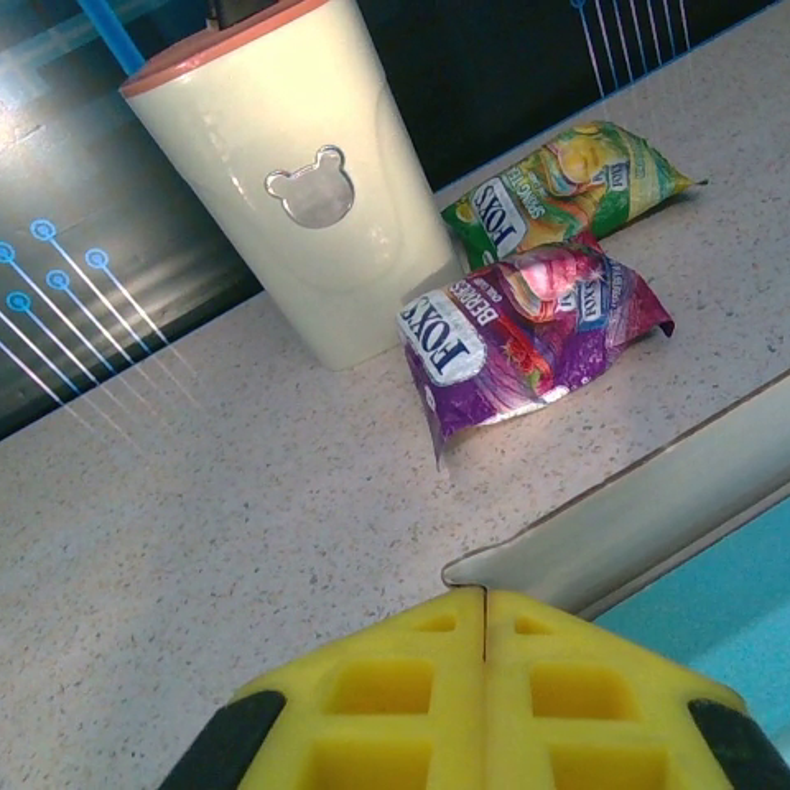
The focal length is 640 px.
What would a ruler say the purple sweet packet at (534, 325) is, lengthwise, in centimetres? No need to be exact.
Somewhere around 13 centimetres.
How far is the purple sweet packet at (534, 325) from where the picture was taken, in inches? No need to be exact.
It's roughly 14 inches from the lens.
